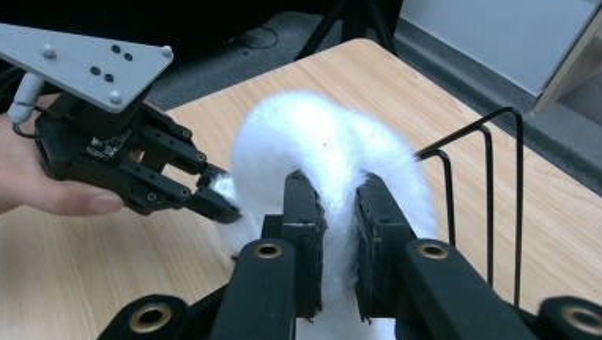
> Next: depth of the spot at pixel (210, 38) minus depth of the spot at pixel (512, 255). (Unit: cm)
Close to 111.7 cm.
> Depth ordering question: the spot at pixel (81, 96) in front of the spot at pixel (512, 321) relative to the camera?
No
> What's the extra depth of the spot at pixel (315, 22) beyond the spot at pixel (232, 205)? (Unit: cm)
148.2 cm behind.
